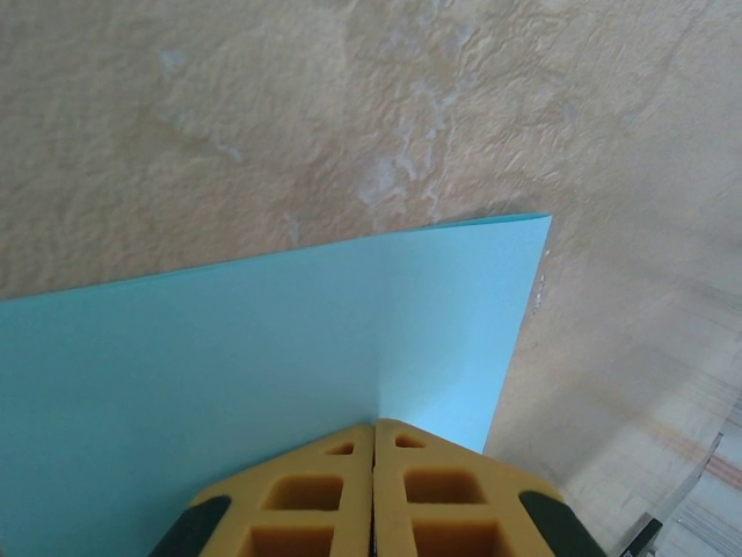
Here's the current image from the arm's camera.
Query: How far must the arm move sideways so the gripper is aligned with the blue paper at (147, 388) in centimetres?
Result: left: 2.9
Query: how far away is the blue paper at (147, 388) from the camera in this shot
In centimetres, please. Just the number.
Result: 5.8
